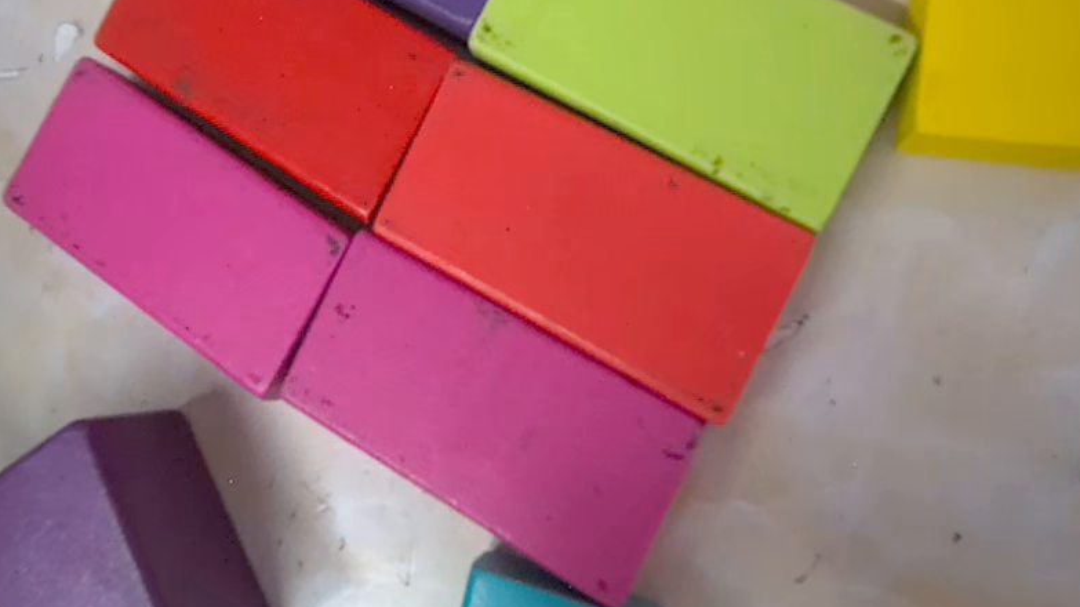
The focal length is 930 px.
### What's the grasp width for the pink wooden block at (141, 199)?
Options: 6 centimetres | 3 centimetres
3 centimetres

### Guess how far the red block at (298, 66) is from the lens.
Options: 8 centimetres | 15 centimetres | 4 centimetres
15 centimetres

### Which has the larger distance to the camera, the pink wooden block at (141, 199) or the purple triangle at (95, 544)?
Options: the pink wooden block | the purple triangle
the pink wooden block

